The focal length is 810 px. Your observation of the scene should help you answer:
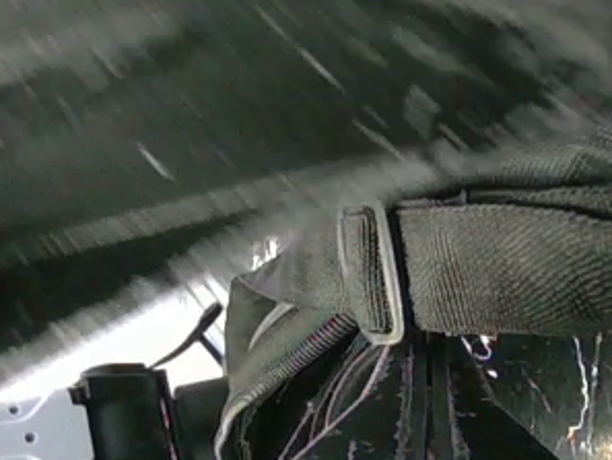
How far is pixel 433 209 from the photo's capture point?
4.33 inches

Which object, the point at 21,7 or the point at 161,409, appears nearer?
the point at 21,7

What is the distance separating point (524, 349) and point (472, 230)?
205mm

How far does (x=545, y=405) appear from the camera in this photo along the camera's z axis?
285 mm

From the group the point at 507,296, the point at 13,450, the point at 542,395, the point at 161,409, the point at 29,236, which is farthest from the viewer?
the point at 161,409

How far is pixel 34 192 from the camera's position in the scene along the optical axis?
0.248 ft

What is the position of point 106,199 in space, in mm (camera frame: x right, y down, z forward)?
(-17, -3, 76)

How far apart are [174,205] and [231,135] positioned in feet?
0.038

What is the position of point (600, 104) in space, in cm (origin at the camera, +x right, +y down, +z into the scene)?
(2.5, -1.1, 6.6)

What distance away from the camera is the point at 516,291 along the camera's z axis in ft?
0.335

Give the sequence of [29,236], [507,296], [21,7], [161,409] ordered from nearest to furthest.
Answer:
[21,7], [29,236], [507,296], [161,409]

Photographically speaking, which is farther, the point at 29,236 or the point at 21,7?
the point at 29,236

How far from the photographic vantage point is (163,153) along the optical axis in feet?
0.230

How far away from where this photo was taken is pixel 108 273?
8.1 centimetres

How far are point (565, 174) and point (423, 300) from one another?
31 millimetres

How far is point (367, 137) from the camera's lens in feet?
0.223

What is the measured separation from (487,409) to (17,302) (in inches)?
2.21

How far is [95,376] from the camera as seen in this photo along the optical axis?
0.542 meters

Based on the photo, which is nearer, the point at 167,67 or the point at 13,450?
the point at 167,67

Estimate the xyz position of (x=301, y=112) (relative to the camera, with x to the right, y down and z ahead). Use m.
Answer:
(0.000, -0.009, 0.065)

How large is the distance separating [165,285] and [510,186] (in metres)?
0.045

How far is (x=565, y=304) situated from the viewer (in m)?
0.097

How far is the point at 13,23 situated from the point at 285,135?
21 mm
